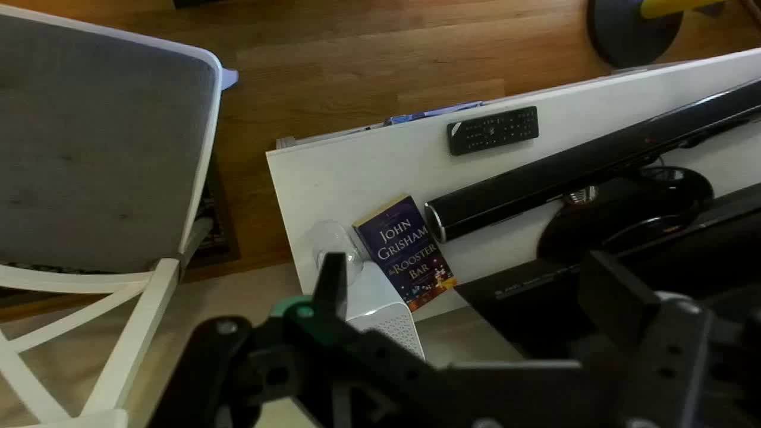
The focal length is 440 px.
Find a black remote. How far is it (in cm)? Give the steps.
Position in the image: (493, 130)
Edges: (448, 141), (537, 121)
Apparent size = √((537 − 448)² + (141 − 121)²) = 91 px
Physical size ≈ 16.2 cm
Depth = focal length × physical size / apparent size = 440 × 16.2 / 91 = 78.3 cm
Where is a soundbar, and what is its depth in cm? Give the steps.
Position in the image: (582, 166)
Edges: (590, 141), (605, 180)
Apparent size = √((605 − 590)² + (180 − 141)²) = 42 px
Physical size ≈ 7.3 cm
Depth = focal length × physical size / apparent size = 440 × 7.3 / 42 = 76.5 cm
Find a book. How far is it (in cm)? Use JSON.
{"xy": [404, 250], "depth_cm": 74.2}
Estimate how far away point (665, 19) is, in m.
1.44
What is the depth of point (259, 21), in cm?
121.2
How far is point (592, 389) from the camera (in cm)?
9.0
